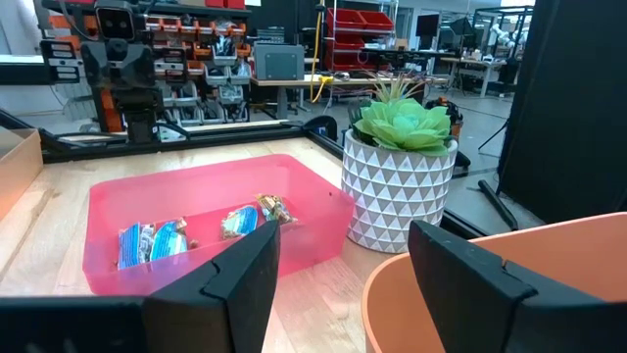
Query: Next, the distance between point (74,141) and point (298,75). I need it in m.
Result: 1.895 meters.
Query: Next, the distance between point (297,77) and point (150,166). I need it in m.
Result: 1.921 meters.
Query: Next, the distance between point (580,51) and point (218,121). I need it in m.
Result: 2.288 meters.
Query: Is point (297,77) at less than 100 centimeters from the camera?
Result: Nope.
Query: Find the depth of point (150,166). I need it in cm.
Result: 59.0 centimeters.
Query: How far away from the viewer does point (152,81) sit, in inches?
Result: 18.8 inches.
